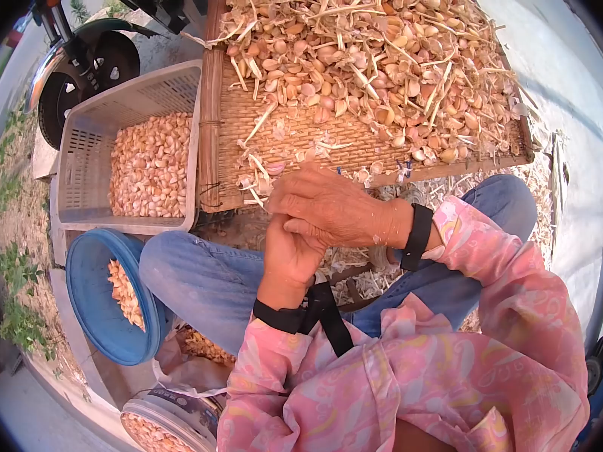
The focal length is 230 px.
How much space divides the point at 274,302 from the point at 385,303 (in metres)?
0.193

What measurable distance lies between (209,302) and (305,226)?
20.3 cm

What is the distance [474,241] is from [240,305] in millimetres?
336

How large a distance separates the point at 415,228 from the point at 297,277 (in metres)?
0.145

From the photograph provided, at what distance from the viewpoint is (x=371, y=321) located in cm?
32.7

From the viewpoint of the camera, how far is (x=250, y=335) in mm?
267

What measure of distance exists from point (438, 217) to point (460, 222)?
29 mm

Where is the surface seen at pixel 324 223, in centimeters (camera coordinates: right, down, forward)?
(2.3, -0.2, 23.3)

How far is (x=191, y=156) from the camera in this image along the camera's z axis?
36.4cm

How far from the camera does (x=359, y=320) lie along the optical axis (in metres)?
0.338

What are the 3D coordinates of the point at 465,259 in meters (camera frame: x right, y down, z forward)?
(0.190, 0.038, 0.217)

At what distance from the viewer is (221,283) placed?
345 mm

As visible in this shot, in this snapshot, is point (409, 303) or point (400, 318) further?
point (409, 303)

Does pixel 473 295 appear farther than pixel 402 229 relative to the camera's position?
Yes

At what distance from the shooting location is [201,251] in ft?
1.173

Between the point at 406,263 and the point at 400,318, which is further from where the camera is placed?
the point at 400,318

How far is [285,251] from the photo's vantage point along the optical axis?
10.46 inches

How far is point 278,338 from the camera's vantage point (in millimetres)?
259

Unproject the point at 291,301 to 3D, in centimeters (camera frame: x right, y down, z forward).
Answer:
(-1.2, 9.0, 26.8)

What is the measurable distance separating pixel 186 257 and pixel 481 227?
41.9 centimetres

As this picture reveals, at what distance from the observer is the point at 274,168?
0.344 meters
